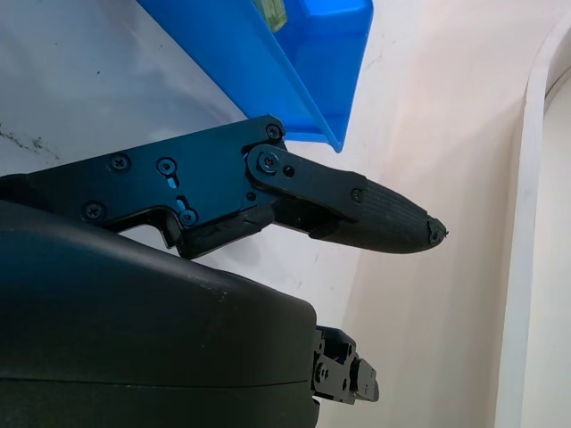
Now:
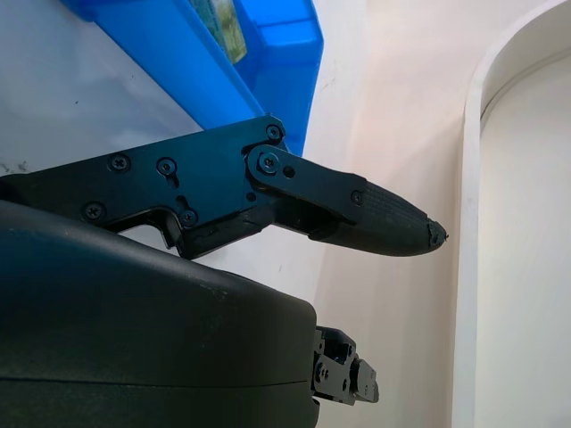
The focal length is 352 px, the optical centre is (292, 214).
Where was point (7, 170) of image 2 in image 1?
[20, 148]
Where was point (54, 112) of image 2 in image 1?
[73, 86]
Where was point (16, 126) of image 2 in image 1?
[31, 100]
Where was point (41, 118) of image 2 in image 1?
[58, 91]
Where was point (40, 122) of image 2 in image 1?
[57, 96]
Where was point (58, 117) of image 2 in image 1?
[76, 91]
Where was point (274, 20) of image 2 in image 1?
out of view
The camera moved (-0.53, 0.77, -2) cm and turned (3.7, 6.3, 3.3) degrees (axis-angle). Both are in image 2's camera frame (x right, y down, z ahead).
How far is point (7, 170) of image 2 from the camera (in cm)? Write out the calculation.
Same point in image 1: (20, 148)
Lens distortion: small
With the camera's turn undone = (20, 148) rotated by (-3.7, -6.3, -3.3) degrees = (-48, 184)
Shift in x = -48 - 7 = -55 px
Pixels from centre = -48 - 292 = -340 px
Depth = (focal length * move right - pixels from centre * move ahead) / shift = (352 * (-0.53) - (-340) * (-2)) / (-55) = (-186.56 - 680) / (-55) = -866.56 / (-55) = 15.8 cm
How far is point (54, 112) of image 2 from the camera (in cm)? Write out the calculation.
Same point in image 1: (73, 86)
Lens distortion: small
With the camera's turn undone = (73, 86) rotated by (-3.7, -6.3, -3.3) degrees = (14, 117)
Shift in x = 14 - 54 = -40 px
Pixels from centre = 14 - 292 = -278 px
Depth = (focal length * move right - pixels from centre * move ahead) / shift = (352 * (-0.53) - (-278) * (-2)) / (-40) = (-186.56 - 556) / (-40) = -742.56 / (-40) = 18.6 cm
